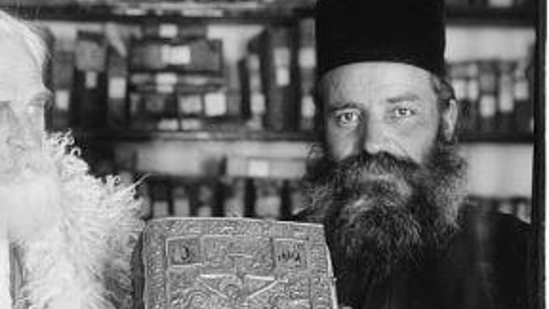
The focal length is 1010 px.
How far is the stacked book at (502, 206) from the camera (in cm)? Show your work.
Edge pixels: (473, 199), (531, 202)
Real size ≈ 15.8 cm
Apparent size = √((531 - 473)² + (202 - 199)²) = 58 px
Distance from the camera = focal length · real size / apparent size = 1010 · 15.8 / 58 = 275.1 cm
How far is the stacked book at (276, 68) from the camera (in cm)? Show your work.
Edge pixels: (284, 18), (284, 134)
Real size ≈ 32.2 cm
Apparent size = 134 - 18 = 116 px
Distance from the camera = focal length · real size / apparent size = 1010 · 32.2 / 116 = 280.4 cm
